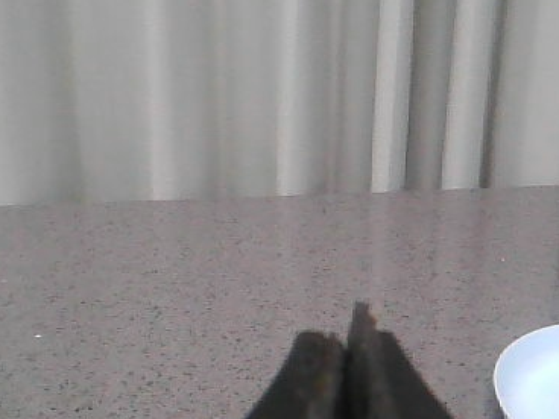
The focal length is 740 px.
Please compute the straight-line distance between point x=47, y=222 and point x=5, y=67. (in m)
About 0.154 m.
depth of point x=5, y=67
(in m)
About 0.750 m.
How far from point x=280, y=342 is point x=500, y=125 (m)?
About 0.469 m.
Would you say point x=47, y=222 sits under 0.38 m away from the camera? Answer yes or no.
No.
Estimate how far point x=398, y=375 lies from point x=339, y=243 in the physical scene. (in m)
About 0.589 m.
